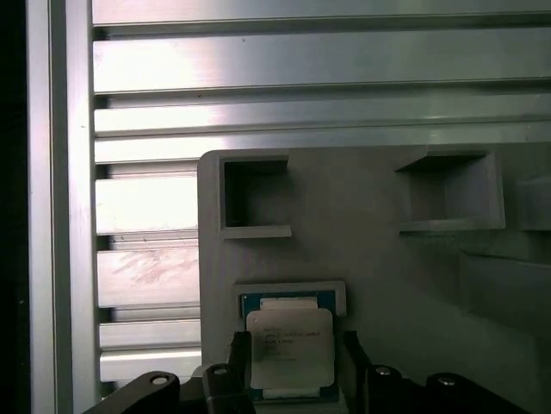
- Checking: how far is the cpu near (290, 349) from the point at (30, 329)?
- 144 millimetres
- Depth estimate for the cpu near (290, 349), please.
- 166 millimetres
- How far away does the grey holder block near (370, 242) sit from the point where this was shot?
- 185 millimetres
- What depth does the camera see the point at (321, 314) at?
- 168 millimetres
- how far between the point at (99, 128) and the grey holder block near (370, 242)
- 165 millimetres
- how far away is the point at (99, 128) from the camera in this shot
- 192 millimetres
- how far is it the point at (290, 92) to the point at (256, 300)
- 116 millimetres
- How far off is the point at (239, 324) from whoever took this picture?
- 170 millimetres
